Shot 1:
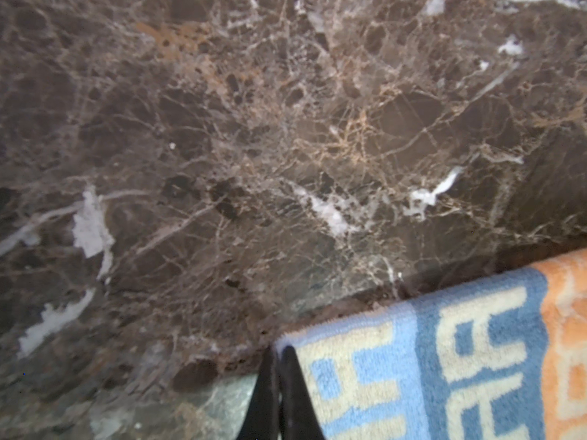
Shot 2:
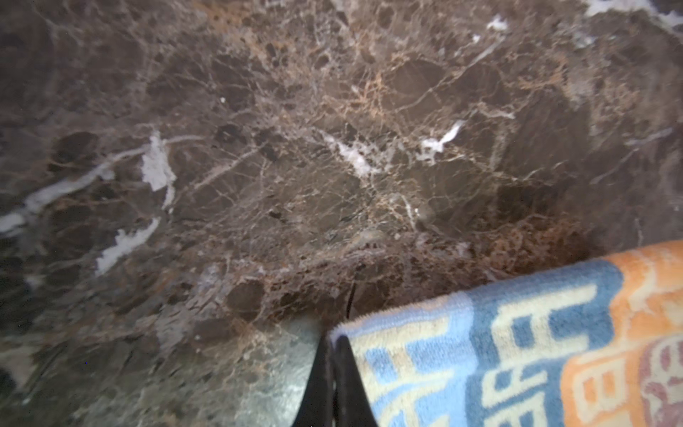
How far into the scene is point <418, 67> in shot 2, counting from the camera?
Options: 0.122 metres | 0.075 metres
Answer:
0.122 metres
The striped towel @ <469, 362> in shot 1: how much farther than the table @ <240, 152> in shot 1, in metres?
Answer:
0.023 metres
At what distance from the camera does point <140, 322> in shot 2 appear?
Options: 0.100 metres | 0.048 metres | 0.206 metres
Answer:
0.100 metres
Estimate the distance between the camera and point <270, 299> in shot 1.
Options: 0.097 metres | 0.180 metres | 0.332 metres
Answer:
0.097 metres
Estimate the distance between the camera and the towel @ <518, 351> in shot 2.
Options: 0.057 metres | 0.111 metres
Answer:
0.111 metres
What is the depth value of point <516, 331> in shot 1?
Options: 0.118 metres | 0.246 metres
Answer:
0.118 metres
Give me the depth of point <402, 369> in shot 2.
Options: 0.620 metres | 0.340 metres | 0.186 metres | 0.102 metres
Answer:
0.102 metres
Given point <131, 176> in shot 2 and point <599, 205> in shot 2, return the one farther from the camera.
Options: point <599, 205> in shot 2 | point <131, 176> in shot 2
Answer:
point <599, 205> in shot 2
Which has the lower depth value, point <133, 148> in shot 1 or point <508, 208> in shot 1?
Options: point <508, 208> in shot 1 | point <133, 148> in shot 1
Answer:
point <133, 148> in shot 1
